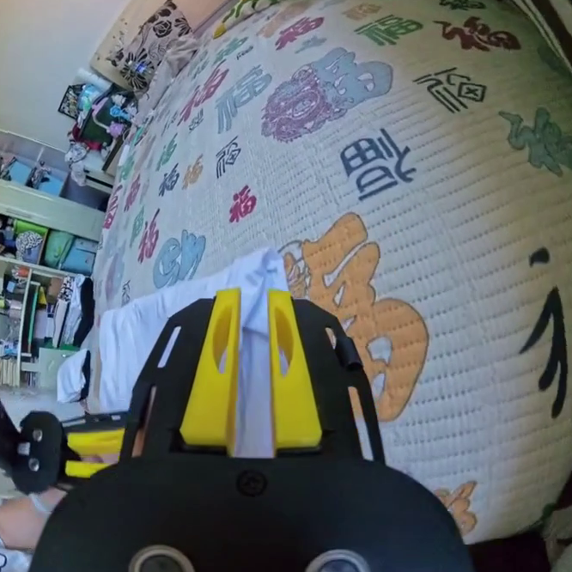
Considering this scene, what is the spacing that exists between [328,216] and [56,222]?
261.3 cm

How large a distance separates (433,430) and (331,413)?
0.113 meters

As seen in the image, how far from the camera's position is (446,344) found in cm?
13.3

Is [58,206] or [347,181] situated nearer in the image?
[347,181]

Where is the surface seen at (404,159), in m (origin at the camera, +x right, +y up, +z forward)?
(0.101, 0.104, 0.174)

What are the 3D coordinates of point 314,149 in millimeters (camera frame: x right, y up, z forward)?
(33, 139, 227)

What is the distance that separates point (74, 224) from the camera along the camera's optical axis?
5.646 feet

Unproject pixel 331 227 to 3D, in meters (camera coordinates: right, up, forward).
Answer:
(0.039, 0.049, 0.199)

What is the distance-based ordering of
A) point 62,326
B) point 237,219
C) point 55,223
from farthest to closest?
point 55,223 > point 62,326 > point 237,219

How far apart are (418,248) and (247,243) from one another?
16.7 centimetres

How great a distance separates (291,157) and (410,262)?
0.548 ft

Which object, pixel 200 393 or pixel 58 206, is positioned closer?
pixel 200 393

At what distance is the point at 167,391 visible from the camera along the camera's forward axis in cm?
6.4

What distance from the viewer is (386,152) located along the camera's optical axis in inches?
7.22

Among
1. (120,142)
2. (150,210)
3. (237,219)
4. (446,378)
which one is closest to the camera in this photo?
(446,378)

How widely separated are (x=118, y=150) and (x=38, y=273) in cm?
132.5

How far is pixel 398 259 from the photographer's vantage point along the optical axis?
0.163m

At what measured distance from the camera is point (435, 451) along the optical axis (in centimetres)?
11.6

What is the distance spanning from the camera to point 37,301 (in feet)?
4.728

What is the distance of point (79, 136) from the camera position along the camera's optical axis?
3.968 feet

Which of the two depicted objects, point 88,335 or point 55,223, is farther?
point 55,223

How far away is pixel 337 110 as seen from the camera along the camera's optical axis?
0.221 meters

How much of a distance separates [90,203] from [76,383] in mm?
2374
